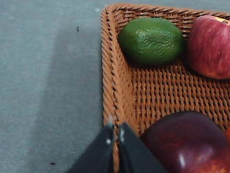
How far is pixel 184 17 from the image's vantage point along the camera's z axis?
0.405 meters

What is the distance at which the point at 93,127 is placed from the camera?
30.3 cm

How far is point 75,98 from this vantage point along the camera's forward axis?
1.097 feet

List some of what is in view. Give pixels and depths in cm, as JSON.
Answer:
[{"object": "dark red plum-like fruit", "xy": [193, 152], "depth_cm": 20.0}, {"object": "red apple", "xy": [219, 46], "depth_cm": 33.0}, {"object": "green avocado", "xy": [151, 40], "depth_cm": 34.5}]

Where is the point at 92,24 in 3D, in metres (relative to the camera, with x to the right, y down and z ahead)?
(-0.035, -0.098, 0.486)

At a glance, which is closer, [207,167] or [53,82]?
[207,167]

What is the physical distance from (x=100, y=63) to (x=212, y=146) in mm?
217

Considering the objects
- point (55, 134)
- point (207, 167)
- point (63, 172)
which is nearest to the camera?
point (207, 167)

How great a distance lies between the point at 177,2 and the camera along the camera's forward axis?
0.614 m

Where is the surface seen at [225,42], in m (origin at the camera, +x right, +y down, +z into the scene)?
(0.119, -0.047, 0.329)

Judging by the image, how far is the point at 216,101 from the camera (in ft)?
1.114

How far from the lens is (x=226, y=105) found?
1.102ft

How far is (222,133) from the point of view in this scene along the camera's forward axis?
0.719 feet

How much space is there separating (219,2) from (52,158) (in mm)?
516

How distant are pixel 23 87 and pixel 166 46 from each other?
0.547ft

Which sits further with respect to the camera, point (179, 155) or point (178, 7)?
point (178, 7)

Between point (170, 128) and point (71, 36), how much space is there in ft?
0.899

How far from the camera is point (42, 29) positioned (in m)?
0.456
